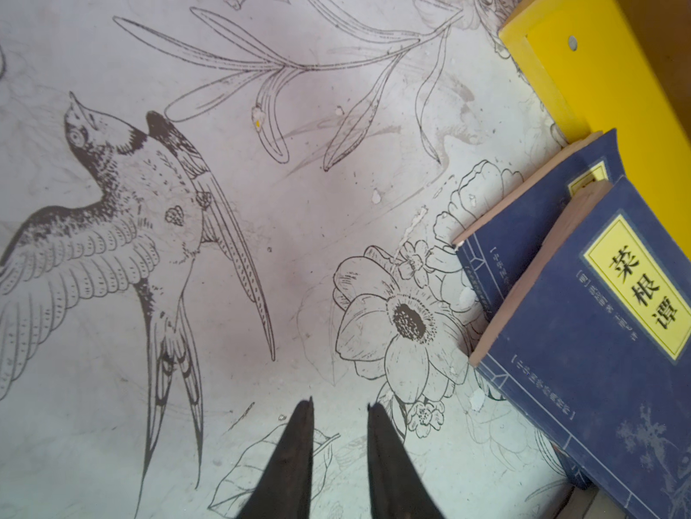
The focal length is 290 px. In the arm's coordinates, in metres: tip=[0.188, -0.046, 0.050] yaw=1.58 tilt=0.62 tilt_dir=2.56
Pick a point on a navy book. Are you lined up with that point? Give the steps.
Navy book: pixel (613, 348)
Going straight down, the gripper lands at: (300, 374)
Offset right in the image ≈ 0.177 m
Offset up in the image ≈ 0.002 m
Image right, in the arm's axes = (cos(yaw), sin(yaw)) = (cos(1.58), sin(1.58)) = (-0.009, 1.000)
Image up, in the arm's axes = (-sin(yaw), cos(yaw)) = (-1.000, -0.009)
Move = offset right × image right + offset up × image up = 0.177 × (-0.009, 1.000) + 0.002 × (-1.000, -0.009) = (-0.004, 0.177) m
Goal = tip + move = (0.188, -0.046) + (-0.004, 0.177) = (0.184, 0.131) m
Length of the move = √((-0.004)² + 0.177²) = 0.177 m
Lined up (within 0.02 m)? 0.177 ≥ 0.02, so no
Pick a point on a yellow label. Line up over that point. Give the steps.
Yellow label: pixel (619, 256)
Going straight down, the gripper lands at: (300, 374)
Offset right in the image ≈ 0.179 m
Offset up in the image ≈ 0.052 m
Image right, in the arm's axes = (cos(yaw), sin(yaw)) = (cos(1.58), sin(1.58)) = (-0.009, 1.000)
Image up, in the arm's axes = (-sin(yaw), cos(yaw)) = (-1.000, -0.009)
Move = offset right × image right + offset up × image up = 0.179 × (-0.009, 1.000) + 0.052 × (-1.000, -0.009) = (-0.054, 0.179) m
Goal = tip + move = (0.188, -0.046) + (-0.054, 0.179) = (0.134, 0.133) m
Length of the move = √((-0.054)² + 0.179²) = 0.187 m
Already lined up (within 0.02 m)? 0.187 ≥ 0.02, so no
